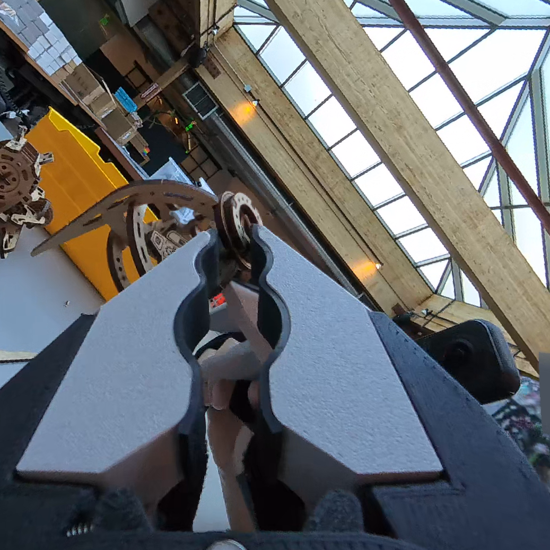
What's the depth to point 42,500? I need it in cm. The camera is 5.8 cm from point 42,500.
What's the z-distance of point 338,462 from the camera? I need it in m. Approximately 0.066 m.
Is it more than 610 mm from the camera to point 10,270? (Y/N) N.
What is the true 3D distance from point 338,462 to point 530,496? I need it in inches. 1.1 in
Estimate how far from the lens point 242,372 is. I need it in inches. 8.3 in from the camera.
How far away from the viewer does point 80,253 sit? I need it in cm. Roughly 51.2 cm.
